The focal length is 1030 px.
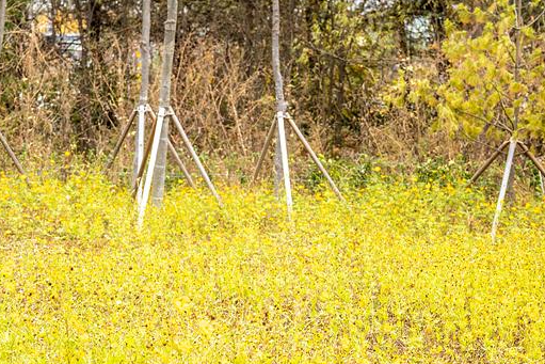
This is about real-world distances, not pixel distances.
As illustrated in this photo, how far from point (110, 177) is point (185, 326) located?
6.25 m

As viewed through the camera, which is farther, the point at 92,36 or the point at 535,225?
the point at 92,36

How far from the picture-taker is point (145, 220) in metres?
8.45

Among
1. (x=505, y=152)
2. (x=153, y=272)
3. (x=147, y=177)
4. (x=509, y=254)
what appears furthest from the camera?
(x=505, y=152)

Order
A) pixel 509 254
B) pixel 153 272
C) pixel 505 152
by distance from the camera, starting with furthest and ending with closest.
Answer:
pixel 505 152 > pixel 509 254 > pixel 153 272

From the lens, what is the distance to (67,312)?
5.03m

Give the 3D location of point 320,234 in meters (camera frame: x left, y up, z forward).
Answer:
(-0.37, -0.40, 7.91)

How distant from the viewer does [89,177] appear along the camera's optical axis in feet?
36.0

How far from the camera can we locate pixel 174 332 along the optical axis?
16.0 ft

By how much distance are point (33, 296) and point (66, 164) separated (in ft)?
22.9

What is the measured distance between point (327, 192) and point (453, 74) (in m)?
1.71

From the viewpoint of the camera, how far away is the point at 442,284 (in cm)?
623

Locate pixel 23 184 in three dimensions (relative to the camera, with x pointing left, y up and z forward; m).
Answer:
(2.50, -0.02, 10.17)

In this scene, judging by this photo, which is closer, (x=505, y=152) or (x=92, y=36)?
(x=505, y=152)

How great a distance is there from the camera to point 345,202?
30.7ft

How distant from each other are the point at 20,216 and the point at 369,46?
25.3 ft

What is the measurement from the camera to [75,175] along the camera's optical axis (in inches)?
435

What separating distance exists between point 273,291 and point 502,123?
548 centimetres

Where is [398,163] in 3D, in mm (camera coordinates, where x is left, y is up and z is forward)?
(-1487, 207, 12373)

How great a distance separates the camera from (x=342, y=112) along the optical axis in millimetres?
15311

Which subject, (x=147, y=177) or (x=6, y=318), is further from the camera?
(x=147, y=177)

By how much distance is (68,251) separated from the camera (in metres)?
7.08

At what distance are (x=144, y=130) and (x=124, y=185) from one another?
74.9 inches
